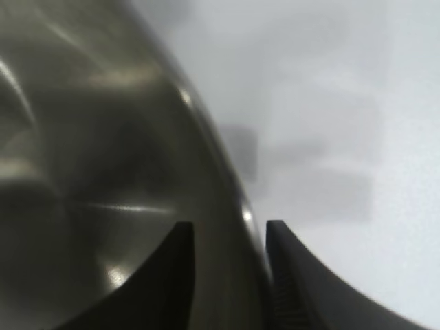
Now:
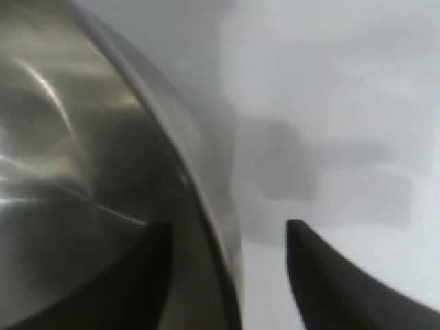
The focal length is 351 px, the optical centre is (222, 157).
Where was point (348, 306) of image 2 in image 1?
on the gripper
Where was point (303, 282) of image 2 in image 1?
on the gripper
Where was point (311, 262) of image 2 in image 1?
on the gripper
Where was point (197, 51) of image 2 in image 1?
out of view
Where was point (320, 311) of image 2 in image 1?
on the gripper
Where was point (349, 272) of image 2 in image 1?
on the gripper
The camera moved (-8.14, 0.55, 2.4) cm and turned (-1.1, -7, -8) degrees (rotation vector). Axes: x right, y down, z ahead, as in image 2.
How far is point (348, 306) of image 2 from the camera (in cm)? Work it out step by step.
In image 1: it moves with the camera, so can't triangulate
Depth ≈ 7.0 cm
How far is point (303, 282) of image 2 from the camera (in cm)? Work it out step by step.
In image 1: it moves with the camera, so can't triangulate
Depth ≈ 10.2 cm
